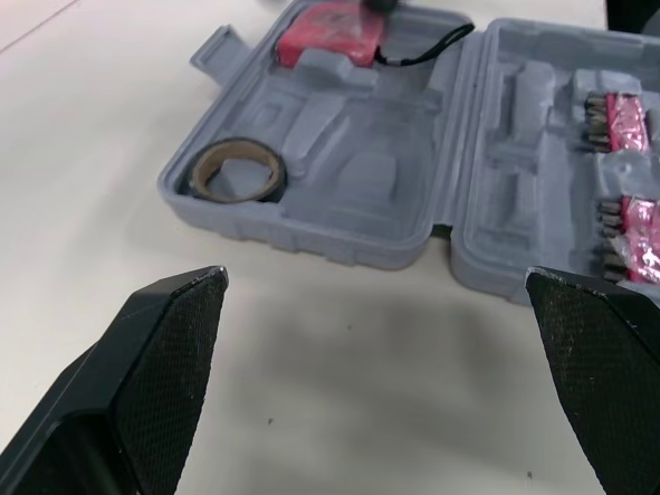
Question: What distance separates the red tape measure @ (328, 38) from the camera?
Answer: Approximately 266 millimeters.

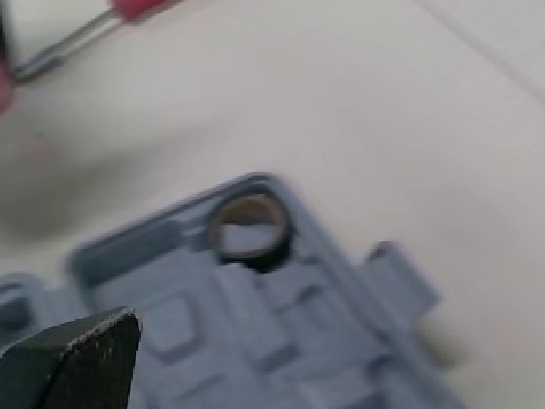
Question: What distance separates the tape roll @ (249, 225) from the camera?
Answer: Approximately 323 millimeters.

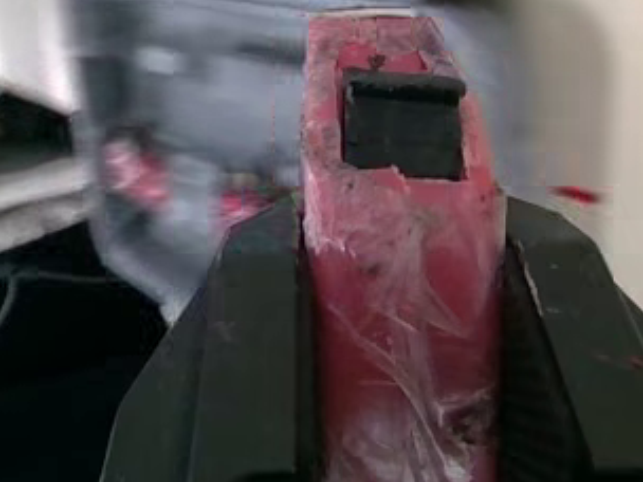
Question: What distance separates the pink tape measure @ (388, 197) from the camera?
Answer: Approximately 71 millimeters.

